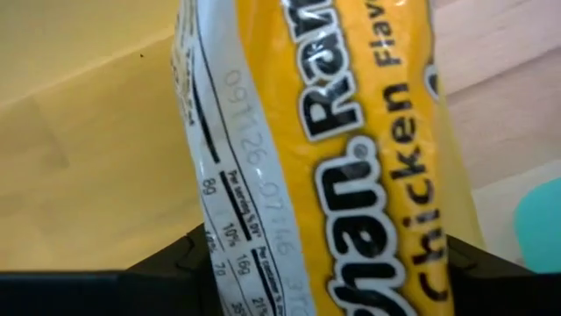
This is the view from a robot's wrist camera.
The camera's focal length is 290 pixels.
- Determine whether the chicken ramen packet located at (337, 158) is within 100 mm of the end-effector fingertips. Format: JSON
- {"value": true}
